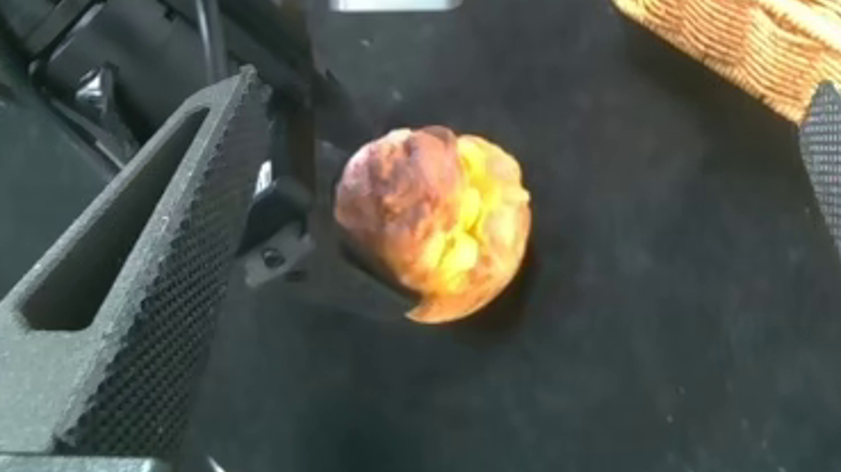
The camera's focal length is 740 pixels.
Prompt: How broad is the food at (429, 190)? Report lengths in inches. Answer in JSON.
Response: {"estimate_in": 2.5}

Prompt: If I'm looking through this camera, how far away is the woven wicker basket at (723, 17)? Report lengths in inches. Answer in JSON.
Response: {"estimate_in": 12.1}

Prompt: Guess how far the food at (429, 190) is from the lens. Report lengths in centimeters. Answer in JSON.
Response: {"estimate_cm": 27.1}

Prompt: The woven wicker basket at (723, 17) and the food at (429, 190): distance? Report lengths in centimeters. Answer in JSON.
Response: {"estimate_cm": 14.3}

